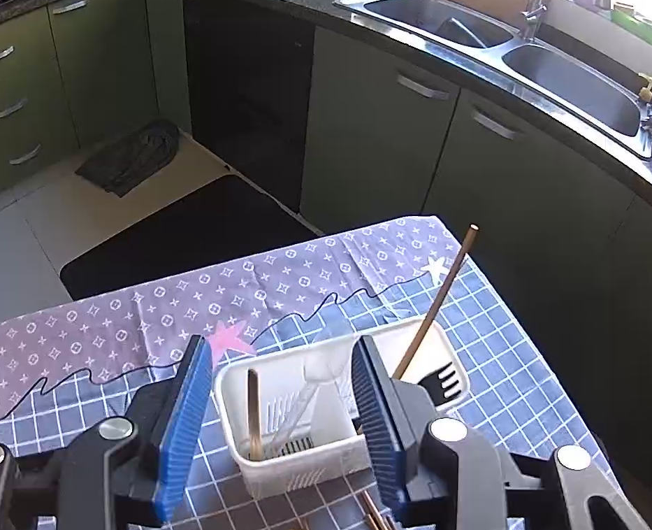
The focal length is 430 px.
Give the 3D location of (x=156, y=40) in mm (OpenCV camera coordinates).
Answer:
(-648, -880, 1428)

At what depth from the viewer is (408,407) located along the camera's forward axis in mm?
89

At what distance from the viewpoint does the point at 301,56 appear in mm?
1007

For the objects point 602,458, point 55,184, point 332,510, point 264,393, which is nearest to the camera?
point 264,393

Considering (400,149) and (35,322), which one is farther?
(400,149)

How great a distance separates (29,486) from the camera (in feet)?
0.188

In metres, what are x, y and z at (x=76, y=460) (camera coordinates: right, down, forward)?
(-0.045, 0.037, 0.063)

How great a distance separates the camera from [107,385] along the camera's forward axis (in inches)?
14.33

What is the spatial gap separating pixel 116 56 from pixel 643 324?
6.144ft

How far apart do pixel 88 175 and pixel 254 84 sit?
2.834 feet

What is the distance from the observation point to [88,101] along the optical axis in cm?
141.8

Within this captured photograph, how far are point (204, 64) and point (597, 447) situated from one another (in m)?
1.469

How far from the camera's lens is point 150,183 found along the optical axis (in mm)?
1568

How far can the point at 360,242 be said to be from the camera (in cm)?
52.1

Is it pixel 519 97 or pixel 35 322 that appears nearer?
pixel 35 322

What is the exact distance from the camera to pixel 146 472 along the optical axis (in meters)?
0.069

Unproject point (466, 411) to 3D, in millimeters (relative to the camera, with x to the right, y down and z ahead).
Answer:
(141, 145, 394)

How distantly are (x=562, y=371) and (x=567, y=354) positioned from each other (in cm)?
6.4

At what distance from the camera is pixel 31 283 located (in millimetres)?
1207

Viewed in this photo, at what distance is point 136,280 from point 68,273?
255mm

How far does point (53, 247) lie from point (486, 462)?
5.236 ft

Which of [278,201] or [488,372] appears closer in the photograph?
[488,372]

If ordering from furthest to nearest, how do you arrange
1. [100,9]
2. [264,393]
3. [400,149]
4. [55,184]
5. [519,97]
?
1. [55,184]
2. [100,9]
3. [400,149]
4. [519,97]
5. [264,393]
